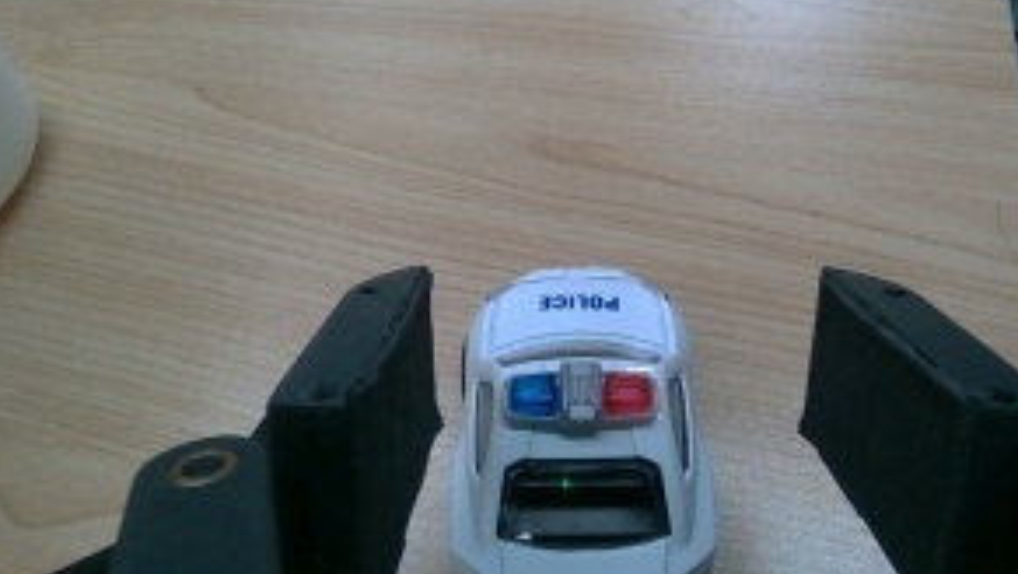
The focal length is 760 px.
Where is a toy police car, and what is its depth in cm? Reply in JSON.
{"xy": [582, 477], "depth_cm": 10.8}
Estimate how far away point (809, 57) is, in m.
0.196
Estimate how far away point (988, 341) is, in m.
0.152
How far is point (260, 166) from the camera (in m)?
0.181
